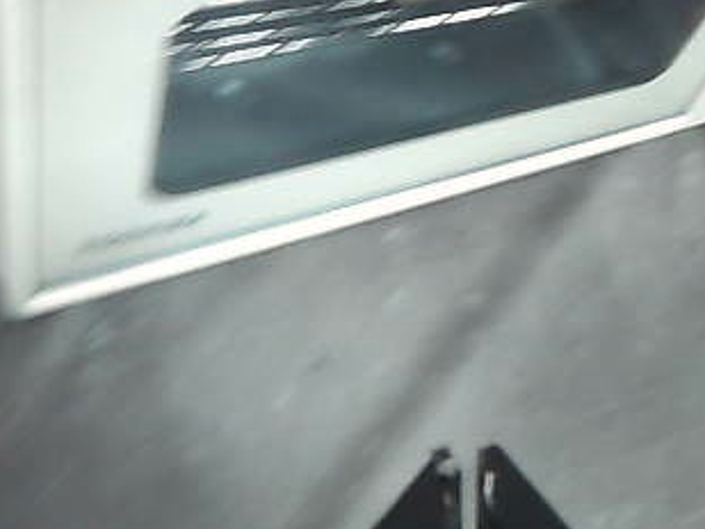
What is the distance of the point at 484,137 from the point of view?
40.8 centimetres

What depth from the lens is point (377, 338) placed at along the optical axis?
411 millimetres

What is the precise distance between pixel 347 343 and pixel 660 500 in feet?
0.452

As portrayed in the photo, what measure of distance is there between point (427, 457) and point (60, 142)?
0.592ft

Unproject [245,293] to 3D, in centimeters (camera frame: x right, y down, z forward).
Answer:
(-4.1, 1.1, 40.9)

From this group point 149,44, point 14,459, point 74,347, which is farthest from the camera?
point 74,347

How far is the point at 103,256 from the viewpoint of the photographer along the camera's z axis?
0.350 meters

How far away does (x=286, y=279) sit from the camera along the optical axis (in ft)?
1.367

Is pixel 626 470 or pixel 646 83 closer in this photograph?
pixel 626 470

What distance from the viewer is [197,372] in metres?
0.387

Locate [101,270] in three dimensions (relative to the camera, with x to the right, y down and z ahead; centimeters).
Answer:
(-8.3, 0.2, 35.8)

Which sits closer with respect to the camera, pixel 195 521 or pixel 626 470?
pixel 195 521

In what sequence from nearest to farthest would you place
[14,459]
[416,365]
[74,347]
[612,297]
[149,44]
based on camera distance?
[149,44]
[14,459]
[74,347]
[416,365]
[612,297]

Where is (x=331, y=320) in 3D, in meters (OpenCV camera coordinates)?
(-0.008, 0.022, 0.411)

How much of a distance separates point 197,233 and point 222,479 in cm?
8.6

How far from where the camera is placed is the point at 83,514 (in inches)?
13.89

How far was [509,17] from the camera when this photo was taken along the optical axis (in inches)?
18.84

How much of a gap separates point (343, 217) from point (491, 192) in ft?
0.304

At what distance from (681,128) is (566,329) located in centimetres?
14.9

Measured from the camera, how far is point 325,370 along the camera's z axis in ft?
1.308

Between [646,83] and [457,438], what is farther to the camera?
[646,83]

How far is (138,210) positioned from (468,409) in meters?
0.150

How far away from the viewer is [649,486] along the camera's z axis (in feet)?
1.321
